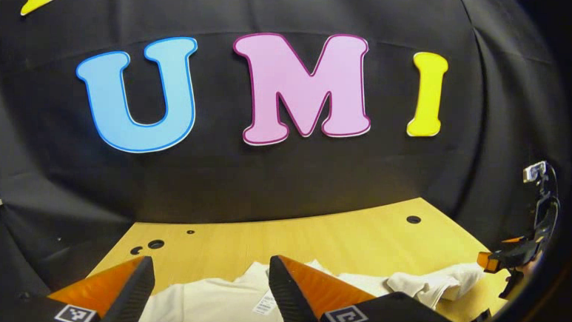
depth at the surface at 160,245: 23.4 in
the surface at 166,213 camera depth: 25.8 in
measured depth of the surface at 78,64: 15.0 in
